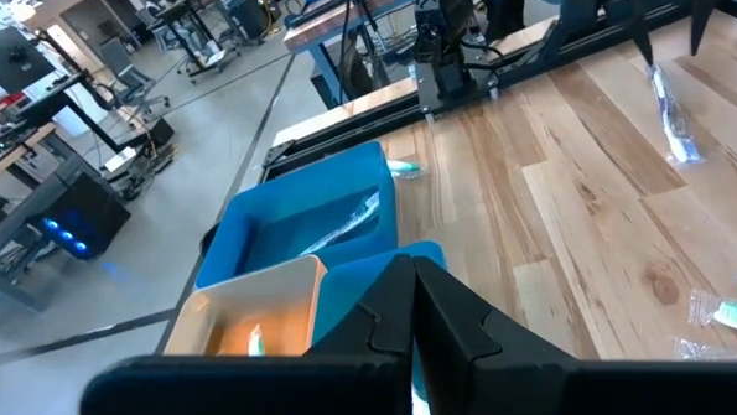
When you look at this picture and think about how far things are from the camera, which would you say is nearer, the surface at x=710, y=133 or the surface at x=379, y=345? The surface at x=379, y=345
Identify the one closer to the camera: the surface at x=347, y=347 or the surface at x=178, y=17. The surface at x=347, y=347
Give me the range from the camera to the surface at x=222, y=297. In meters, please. 0.492 meters
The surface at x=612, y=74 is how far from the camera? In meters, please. 0.537 meters
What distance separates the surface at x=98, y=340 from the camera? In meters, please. 2.259 meters
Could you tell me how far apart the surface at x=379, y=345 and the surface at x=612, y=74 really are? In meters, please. 0.614 meters
